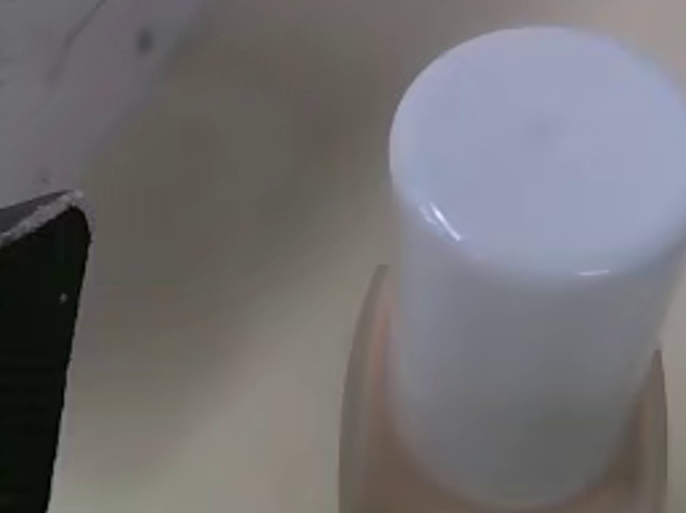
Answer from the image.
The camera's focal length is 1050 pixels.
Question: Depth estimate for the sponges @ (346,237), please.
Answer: Not found.

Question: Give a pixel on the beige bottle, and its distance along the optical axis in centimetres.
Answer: (524,378), 8.5 cm

